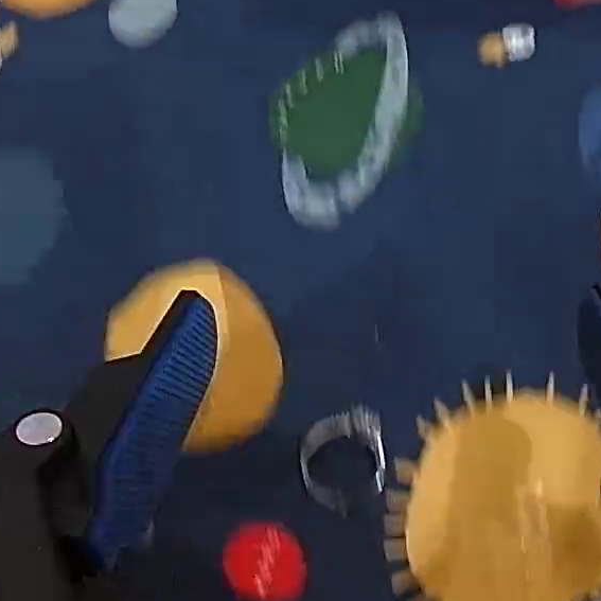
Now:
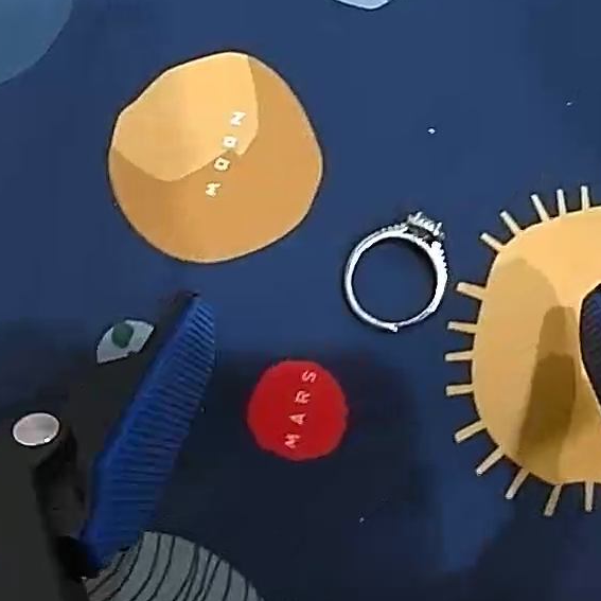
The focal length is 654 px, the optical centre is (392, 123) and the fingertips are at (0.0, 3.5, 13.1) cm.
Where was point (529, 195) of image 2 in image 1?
[458, 380]
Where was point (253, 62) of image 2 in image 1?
[223, 270]
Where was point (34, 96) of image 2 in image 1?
[34, 295]
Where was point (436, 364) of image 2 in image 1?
[376, 530]
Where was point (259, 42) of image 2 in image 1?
[228, 252]
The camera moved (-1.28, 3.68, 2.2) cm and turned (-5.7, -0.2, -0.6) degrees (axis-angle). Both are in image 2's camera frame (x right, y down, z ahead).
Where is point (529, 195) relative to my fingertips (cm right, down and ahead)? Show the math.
Match in image 1: (458, 380)
Lens distortion: too large to triangulate
Depth ≈ 14.0 cm
Right of the camera = (x - centre x) * depth / focal length = (529 - 392) * 14.0 / 654 = 2.9 cm
Down from the camera = (y - centre y) * depth / focal length = (195 - 123) * 14.0 / 654 = 1.5 cm
Offset = (right, down, depth) - fingertips = (2.9, 1.5, 14.0) - (0.0, 3.5, 13.1) = (2.9, -2.0, 0.9) cm
Between the fingers? maybe
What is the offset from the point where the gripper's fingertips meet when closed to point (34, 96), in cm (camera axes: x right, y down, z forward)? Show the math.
Match in image 1: (34, 295)
Lens distortion: too large to triangulate
Depth ≈ 13.7 cm
Right of the camera ≈ -8.4 cm
Down from the camera ≈ -0.6 cm
Offset = (right, down, depth) - fingertips = (-8.4, -0.6, 13.7) - (0.0, 3.5, 13.1) = (-8.4, -4.1, 0.6) cm
Between the fingers? no
